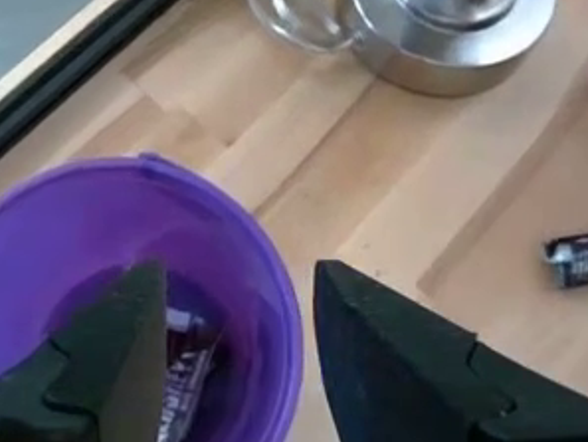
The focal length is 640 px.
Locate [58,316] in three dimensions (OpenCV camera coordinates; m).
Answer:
(-0.129, 0.053, 0.340)

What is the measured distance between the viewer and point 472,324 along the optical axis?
0.378 meters

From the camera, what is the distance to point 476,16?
15.23 inches

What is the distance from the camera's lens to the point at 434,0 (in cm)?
38.4

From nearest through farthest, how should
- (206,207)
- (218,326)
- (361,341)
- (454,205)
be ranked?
(361,341), (206,207), (218,326), (454,205)

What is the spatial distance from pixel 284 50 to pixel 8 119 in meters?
0.178

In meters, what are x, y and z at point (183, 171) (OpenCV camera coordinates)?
(-0.045, -0.020, 0.257)

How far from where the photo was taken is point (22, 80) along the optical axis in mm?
367

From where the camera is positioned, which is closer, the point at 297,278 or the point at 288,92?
the point at 297,278

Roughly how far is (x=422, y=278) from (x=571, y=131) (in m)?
0.135

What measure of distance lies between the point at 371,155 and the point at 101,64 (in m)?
0.177

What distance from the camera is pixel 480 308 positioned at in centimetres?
38.1

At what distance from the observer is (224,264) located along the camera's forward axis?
31.3cm

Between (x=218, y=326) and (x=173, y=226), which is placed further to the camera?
(x=218, y=326)

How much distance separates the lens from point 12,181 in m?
0.364

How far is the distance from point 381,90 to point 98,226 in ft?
0.663

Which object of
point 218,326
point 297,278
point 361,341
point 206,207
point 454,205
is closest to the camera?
point 361,341

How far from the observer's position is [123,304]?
8.4 centimetres

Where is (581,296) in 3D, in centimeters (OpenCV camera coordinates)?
(15.6, 4.1, 39.0)

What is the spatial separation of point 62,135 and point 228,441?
203 mm

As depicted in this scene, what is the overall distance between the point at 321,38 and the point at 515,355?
21.5 centimetres

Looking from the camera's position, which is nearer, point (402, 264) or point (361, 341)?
point (361, 341)

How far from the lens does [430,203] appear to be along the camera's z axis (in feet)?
1.294
